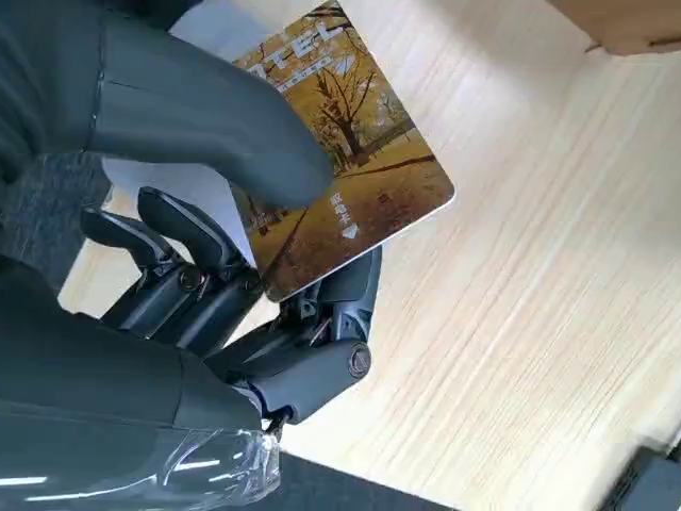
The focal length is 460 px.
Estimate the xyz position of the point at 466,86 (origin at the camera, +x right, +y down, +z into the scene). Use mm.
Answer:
(62, -84, 230)

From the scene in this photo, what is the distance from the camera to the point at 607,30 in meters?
0.226

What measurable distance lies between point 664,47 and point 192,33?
211 mm

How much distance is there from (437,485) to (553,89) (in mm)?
250

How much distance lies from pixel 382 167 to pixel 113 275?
15.0 cm

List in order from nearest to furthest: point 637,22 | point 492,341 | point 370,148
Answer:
point 370,148, point 637,22, point 492,341

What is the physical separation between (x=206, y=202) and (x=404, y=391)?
6.28 inches

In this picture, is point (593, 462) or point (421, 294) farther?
point (593, 462)

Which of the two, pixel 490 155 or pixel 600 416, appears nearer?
pixel 490 155

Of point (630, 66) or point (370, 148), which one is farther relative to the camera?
point (630, 66)

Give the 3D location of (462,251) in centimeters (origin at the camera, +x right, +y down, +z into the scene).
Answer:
(6.7, -0.2, 25.7)

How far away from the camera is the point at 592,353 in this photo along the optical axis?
1.001 ft

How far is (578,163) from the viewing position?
0.853ft

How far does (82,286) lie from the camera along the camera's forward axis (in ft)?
0.684

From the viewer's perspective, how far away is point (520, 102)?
0.240 meters

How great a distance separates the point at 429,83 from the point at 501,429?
0.729 feet

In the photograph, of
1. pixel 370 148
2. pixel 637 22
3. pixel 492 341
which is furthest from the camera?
pixel 492 341

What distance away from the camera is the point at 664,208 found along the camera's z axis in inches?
11.22

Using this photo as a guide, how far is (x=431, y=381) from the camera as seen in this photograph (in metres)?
0.277

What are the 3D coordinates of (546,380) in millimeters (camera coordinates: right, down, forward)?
(134, 81, 302)

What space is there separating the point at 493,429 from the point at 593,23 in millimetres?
240

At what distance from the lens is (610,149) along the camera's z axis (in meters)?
0.263

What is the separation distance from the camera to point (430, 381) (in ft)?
0.909
